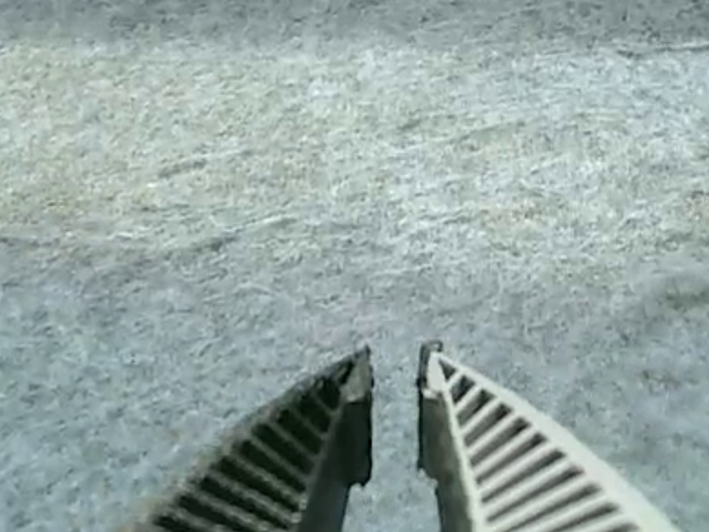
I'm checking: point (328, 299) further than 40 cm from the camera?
no
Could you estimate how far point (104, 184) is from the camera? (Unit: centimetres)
22.2 cm
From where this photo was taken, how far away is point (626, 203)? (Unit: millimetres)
201 mm
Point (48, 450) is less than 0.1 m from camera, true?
no
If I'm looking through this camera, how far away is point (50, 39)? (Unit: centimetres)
25.2 cm
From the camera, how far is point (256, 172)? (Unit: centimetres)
21.9 cm
